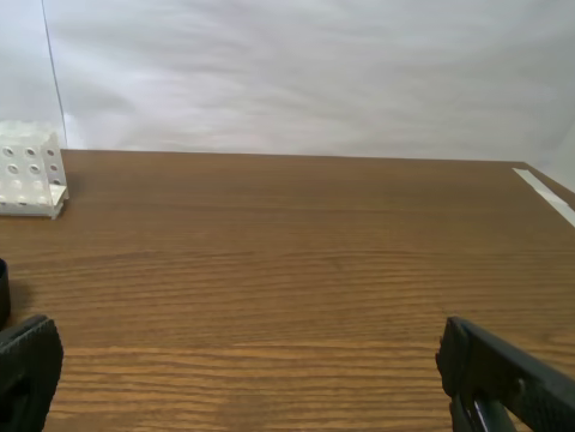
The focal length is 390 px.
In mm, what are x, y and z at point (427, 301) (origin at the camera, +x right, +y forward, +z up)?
(131, 382, -81)

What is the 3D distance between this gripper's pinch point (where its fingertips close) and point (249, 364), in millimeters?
214

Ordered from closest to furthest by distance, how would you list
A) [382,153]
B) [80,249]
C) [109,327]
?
[109,327]
[80,249]
[382,153]

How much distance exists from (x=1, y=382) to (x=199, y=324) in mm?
254

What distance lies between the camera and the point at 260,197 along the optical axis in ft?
1.683

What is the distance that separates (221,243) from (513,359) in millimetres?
360

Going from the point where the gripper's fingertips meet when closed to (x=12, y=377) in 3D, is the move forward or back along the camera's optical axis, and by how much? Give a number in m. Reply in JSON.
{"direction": "back", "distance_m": 0.023}

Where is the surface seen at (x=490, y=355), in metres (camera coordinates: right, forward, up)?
(0.040, 0.081, -0.028)

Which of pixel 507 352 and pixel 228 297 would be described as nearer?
pixel 507 352

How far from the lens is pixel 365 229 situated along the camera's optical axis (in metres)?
0.476

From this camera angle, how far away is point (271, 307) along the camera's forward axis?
347 mm

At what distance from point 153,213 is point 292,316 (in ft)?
0.713

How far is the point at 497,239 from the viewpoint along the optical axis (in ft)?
1.625

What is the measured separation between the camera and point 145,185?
0.505 m

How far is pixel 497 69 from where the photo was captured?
0.628 meters

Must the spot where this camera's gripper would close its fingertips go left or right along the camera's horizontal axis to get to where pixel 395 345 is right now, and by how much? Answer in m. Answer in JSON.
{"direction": "right", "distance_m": 0.098}

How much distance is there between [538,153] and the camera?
2.380ft

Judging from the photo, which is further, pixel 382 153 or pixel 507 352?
pixel 382 153

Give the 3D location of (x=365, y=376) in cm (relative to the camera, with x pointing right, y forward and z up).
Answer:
(5.9, 30.0, -12.1)

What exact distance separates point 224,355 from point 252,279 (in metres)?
0.094

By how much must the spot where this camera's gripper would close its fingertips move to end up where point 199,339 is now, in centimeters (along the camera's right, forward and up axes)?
(-6.2, 20.8, -6.8)

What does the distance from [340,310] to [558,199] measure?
44.8 cm

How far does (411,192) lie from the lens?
57.5 centimetres

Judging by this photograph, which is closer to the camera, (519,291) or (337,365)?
(337,365)

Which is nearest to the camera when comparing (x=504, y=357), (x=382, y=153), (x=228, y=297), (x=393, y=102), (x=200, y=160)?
(x=504, y=357)

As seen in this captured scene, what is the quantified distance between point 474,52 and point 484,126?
0.128 meters

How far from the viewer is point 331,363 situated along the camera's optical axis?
306mm
